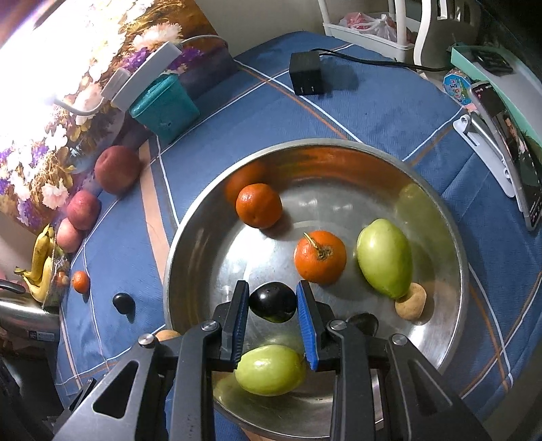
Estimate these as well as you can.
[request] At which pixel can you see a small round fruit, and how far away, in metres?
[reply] <410, 301>, 0.110 m
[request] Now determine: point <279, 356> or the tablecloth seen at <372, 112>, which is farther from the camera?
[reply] The tablecloth seen at <372, 112>.
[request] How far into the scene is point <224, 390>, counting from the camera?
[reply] 0.127 m.
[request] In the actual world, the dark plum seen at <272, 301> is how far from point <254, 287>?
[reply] 0.057 m.
